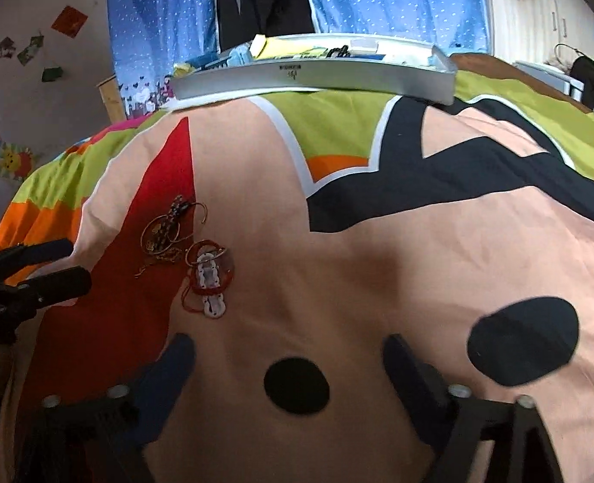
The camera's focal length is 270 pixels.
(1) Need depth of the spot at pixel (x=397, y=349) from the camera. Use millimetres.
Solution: approx. 95 millimetres
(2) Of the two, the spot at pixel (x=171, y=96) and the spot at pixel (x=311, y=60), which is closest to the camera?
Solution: the spot at pixel (x=311, y=60)
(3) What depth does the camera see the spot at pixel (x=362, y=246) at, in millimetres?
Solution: approx. 169 millimetres
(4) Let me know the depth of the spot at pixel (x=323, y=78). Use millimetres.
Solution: approx. 228 millimetres
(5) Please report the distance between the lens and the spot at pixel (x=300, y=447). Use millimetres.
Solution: approx. 77 millimetres
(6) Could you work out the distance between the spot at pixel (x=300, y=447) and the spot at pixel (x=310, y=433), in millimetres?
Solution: approx. 7 millimetres
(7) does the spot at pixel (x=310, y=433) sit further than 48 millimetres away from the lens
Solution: yes
